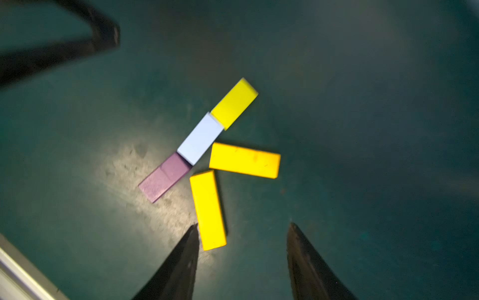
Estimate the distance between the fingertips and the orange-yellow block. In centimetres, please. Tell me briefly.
Something like 12.8 centimeters.
